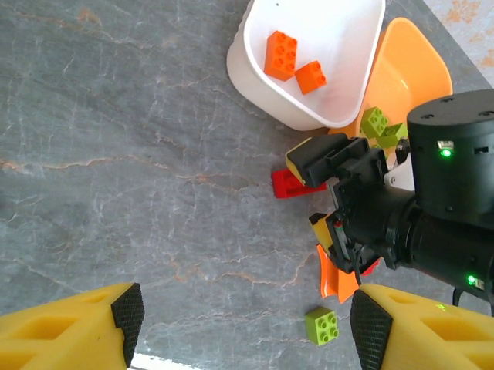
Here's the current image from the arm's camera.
- Is the orange lego at (282, 45) within the 40 cm mark from the gripper's fingertips when measured in a straight line? Yes or no?
- Yes
- If only the green square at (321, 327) can move, must it move right to line up with the gripper? Yes or no?
- No
- Image-space vertical direction needed to move the orange lego at (282, 45) onto the green square: up or down?
- Down
